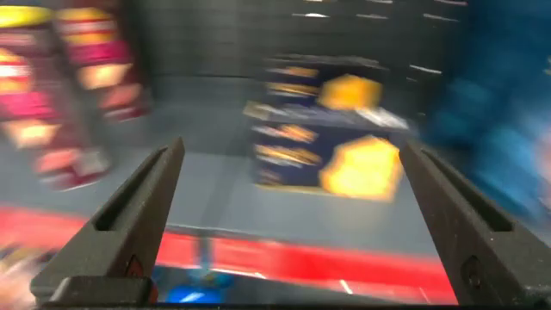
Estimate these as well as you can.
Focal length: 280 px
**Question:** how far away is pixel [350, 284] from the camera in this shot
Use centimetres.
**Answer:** Close to 31.0 cm.

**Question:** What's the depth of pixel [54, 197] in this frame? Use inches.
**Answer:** It's 14.6 in away.

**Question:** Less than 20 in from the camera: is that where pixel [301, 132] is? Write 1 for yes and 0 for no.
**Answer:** 1

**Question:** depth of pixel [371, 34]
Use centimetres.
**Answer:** It's about 47.2 cm away.

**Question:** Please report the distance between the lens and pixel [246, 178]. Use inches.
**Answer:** Depth: 15.4 in.

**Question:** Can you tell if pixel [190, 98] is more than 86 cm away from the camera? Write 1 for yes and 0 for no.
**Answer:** 0

